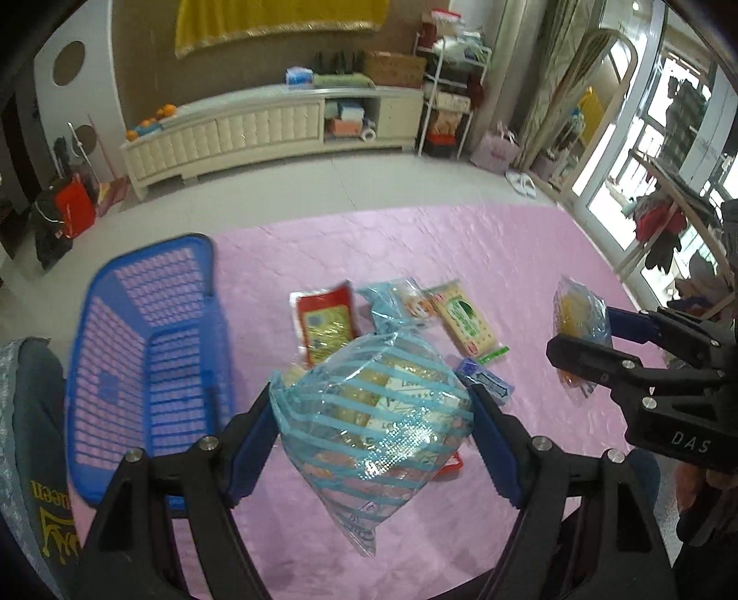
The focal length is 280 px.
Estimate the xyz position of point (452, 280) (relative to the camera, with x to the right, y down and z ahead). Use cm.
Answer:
(11.8, -4.3, 40.7)

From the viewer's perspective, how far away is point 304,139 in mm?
1274

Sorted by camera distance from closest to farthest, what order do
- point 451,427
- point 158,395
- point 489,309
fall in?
point 451,427 < point 158,395 < point 489,309

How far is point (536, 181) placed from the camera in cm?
159.9

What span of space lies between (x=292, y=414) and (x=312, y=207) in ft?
3.85

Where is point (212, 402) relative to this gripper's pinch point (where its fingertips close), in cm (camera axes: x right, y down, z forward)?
(-10.6, 2.7, 2.9)

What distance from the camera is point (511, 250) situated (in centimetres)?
47.3

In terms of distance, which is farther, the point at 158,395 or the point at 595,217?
the point at 595,217

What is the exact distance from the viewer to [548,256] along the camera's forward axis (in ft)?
1.60

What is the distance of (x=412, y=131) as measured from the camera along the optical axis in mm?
1431

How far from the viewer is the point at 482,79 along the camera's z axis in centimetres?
112.8

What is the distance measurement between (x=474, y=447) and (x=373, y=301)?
20.8cm

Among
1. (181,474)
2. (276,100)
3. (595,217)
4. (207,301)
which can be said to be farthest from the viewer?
(595,217)

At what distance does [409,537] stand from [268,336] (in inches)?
10.91

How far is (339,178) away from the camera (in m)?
1.28

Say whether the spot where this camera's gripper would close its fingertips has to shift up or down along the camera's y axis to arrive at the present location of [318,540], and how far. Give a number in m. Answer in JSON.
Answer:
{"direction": "down", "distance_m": 0.189}

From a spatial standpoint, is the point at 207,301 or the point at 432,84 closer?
the point at 207,301

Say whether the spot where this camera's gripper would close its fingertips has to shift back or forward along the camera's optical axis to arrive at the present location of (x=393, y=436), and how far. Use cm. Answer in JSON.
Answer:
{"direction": "back", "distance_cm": 4.8}

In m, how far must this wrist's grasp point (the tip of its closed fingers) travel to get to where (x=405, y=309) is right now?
0.21

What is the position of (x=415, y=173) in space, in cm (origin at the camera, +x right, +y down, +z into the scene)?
(23.3, -73.7, 139.8)

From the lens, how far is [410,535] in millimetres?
216

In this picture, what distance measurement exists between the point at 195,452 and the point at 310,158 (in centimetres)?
160.2

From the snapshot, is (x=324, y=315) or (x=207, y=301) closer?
(x=207, y=301)

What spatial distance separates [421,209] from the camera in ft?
1.65

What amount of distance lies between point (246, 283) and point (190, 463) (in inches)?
13.23

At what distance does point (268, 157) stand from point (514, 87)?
1555mm

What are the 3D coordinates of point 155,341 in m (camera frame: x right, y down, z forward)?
(-0.290, 0.042, 0.294)
